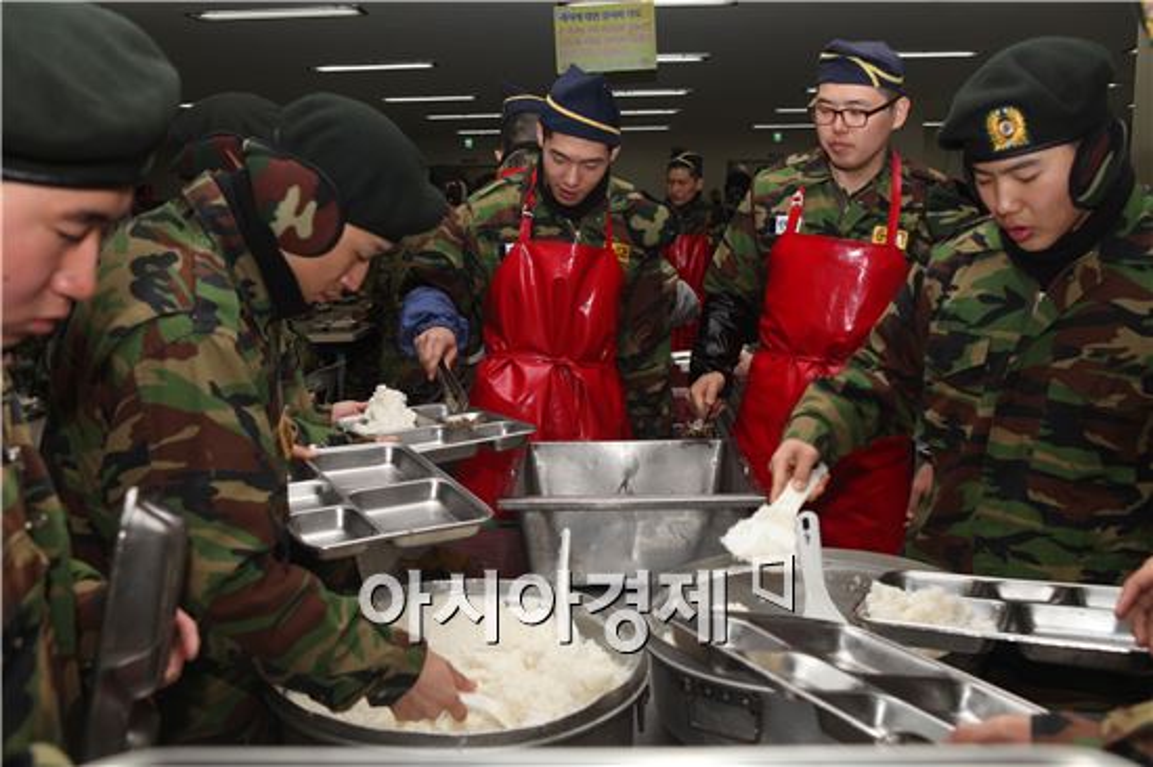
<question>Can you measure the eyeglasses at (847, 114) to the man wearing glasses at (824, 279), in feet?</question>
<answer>1.0</answer>
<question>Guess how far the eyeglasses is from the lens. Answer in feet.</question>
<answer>9.1</answer>
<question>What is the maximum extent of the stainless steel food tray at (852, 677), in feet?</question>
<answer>1.2</answer>
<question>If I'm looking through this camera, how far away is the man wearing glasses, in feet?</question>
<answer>9.3</answer>
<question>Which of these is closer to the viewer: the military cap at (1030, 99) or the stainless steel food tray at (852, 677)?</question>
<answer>stainless steel food tray</answer>
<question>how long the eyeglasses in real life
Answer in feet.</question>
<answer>0.5</answer>
